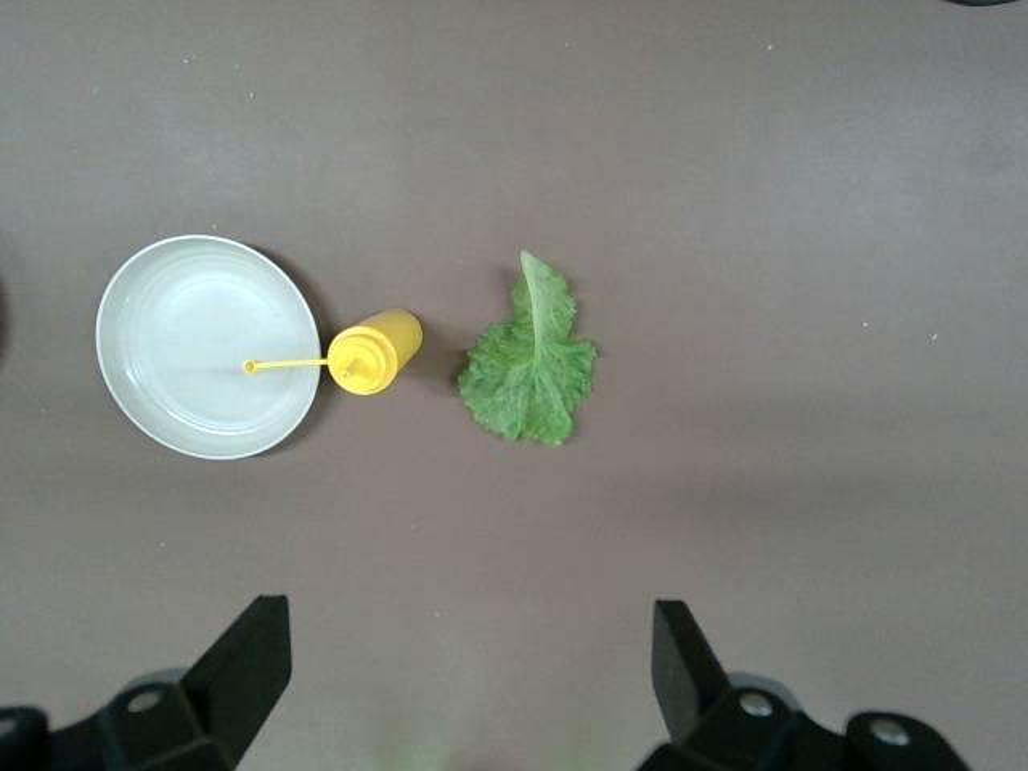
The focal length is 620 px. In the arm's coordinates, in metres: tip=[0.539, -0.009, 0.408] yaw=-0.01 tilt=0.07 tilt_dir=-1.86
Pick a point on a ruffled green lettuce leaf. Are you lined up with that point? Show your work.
Ruffled green lettuce leaf: pixel (529, 362)
Where the gripper would land: (509, 374)
Error right in the image: about 0.017 m
Error up in the image: about 0.011 m
Image right, in the arm's axes = (cos(yaw), sin(yaw)) = (cos(-0.01), sin(-0.01)) = (1.000, -0.010)
Image up, in the arm's axes = (-sin(yaw), cos(yaw)) = (0.010, 1.000)
Move = error right * image right + error up * image up = 0.017 * (1.000, -0.010) + 0.011 * (0.010, 1.000) = (0.017, 0.011) m
Target = tip + move = (0.539, -0.009) + (0.017, 0.011) = (0.556, 0.002) m
Length of the move = sqrt(0.017^2 + 0.011^2) = 0.02025 m
Lined up (within 0.02 m)? 0.02025 >= 0.02, so no
